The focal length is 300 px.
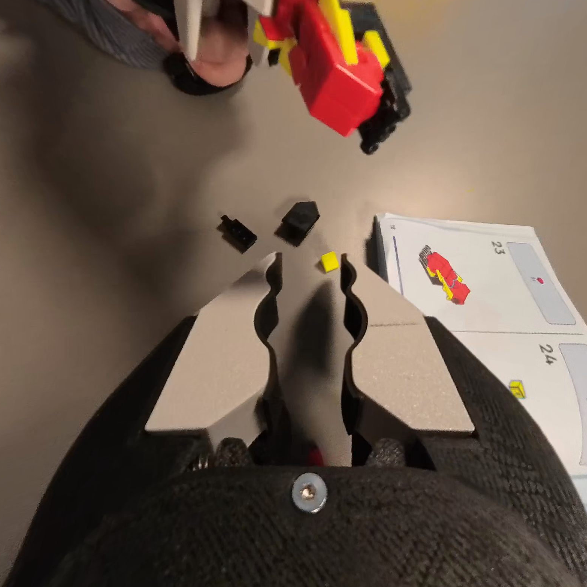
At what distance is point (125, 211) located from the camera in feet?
0.56

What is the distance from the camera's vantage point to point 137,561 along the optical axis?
0.05 metres

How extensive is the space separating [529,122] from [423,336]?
0.771 ft

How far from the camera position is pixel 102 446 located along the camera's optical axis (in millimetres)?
64

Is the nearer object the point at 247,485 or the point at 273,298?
the point at 247,485

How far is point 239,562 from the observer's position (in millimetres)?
45

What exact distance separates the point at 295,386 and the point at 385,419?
0.272 feet

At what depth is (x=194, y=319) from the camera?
9.7 centimetres

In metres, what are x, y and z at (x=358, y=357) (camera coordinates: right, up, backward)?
(0.018, -0.017, -0.080)

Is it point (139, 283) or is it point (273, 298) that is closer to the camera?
point (273, 298)

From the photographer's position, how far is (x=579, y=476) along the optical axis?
0.13 m

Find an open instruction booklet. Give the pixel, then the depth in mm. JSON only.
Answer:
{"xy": [497, 332], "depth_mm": 139}

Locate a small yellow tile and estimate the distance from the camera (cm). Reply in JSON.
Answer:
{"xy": [328, 260], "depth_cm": 16.3}

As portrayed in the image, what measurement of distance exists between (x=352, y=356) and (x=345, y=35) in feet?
0.25

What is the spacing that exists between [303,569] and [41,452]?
0.14m

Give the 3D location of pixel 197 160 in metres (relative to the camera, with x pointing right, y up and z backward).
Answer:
(-0.057, 0.080, -0.183)

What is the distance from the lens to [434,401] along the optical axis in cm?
6.8

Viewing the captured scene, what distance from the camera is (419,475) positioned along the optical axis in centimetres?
5.2

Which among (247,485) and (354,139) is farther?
(354,139)
